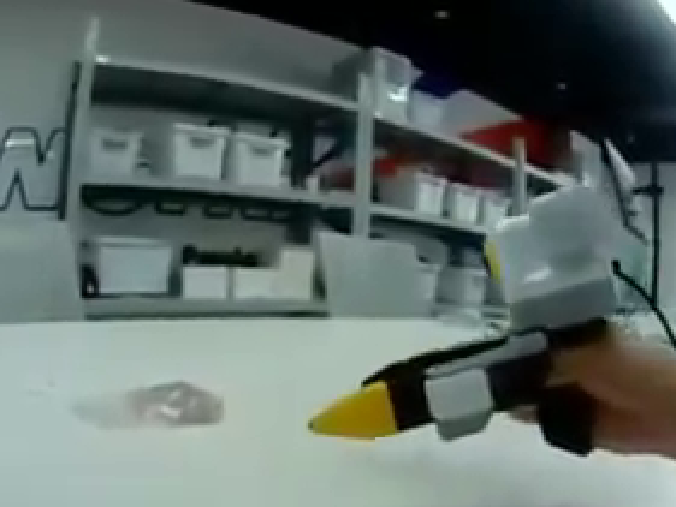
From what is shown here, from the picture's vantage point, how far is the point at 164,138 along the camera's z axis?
2387 millimetres

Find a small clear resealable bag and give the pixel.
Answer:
(152, 407)

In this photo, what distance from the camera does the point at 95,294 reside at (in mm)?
2374

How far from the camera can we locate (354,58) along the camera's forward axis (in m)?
3.301

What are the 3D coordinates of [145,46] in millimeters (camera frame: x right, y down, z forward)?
(-1135, -1356, 2881)

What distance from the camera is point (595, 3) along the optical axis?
2.922 meters

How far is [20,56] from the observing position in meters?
2.409

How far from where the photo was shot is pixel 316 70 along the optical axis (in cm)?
363.3

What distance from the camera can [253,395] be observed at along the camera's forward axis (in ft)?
1.704

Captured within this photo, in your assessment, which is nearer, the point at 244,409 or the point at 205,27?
the point at 244,409

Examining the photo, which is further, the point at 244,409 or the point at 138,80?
the point at 138,80

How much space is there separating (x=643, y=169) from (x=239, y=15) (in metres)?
4.793

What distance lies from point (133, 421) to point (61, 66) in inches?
114.64

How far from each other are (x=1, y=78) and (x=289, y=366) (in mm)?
2726

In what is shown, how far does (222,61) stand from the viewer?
3.191 m

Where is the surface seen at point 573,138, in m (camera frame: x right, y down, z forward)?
(2.474, -1.305, 4.899)

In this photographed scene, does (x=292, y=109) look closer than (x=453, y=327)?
No

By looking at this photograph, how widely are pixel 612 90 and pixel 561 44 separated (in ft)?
3.271
